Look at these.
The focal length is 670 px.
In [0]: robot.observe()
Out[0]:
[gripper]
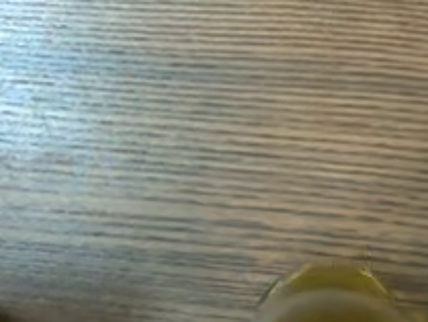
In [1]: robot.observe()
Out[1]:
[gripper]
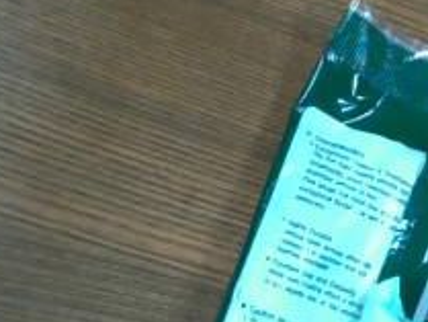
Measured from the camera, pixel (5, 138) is 0.245 meters away.
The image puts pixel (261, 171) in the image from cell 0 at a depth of 0.199 meters.
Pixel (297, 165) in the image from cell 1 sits 0.246 meters from the camera.
